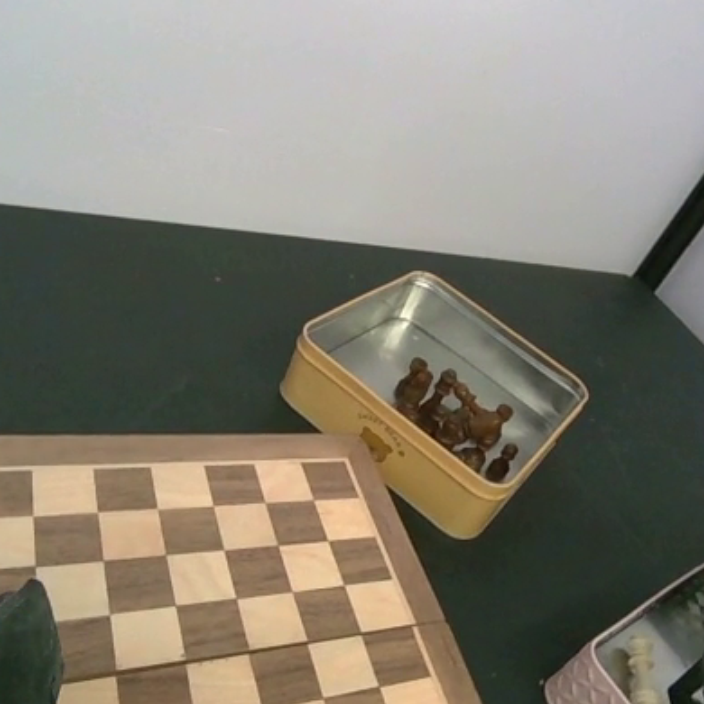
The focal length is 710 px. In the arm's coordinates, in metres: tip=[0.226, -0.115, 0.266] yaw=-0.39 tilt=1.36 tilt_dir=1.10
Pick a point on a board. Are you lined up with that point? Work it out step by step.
Board: pixel (262, 661)
Going straight down, the gripper lands: below the picture
Gap right in the picture ≈ 0.027 m
Gap up in the picture ≈ 0.130 m
Picture right, in the arm's axes = (cos(yaw), sin(yaw)) = (cos(-0.39), sin(-0.39)) = (0.925, -0.380)
Picture up, in the arm's axes = (-sin(yaw), cos(yaw)) = (0.380, 0.925)
Move = gap right × picture right + gap up × picture up = 0.027 × (0.925, -0.380) + 0.130 × (0.380, 0.925) = (0.074, 0.110) m
Goal = tip + move = (0.226, -0.115) + (0.074, 0.110) = (0.300, -0.005) m
Length of the move = √(0.074² + 0.110²) = 0.133 m
Lined up (within 0.02 m)? 0.133 ≥ 0.02, so no
